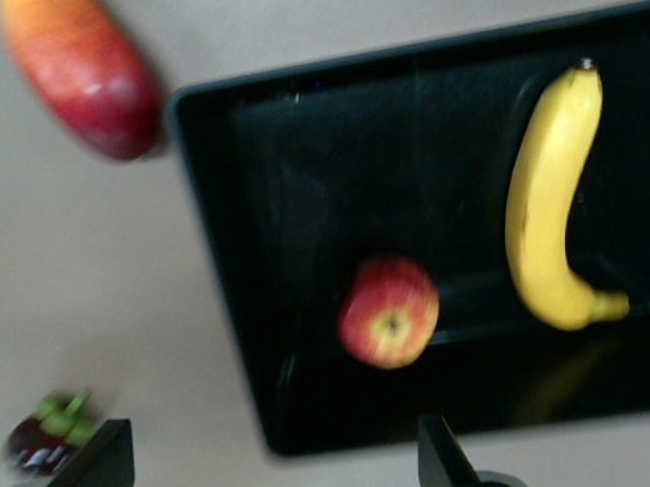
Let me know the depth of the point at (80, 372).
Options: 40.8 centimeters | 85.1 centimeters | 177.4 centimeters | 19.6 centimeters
40.8 centimeters

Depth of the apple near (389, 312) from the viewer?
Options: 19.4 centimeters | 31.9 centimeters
31.9 centimeters

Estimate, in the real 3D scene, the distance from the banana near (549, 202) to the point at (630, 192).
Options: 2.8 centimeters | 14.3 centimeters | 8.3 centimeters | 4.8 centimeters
8.3 centimeters

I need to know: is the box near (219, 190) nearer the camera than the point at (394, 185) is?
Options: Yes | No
Yes

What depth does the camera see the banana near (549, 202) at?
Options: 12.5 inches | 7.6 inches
12.5 inches

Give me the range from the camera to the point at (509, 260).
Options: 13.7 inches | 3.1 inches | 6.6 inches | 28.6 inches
13.7 inches

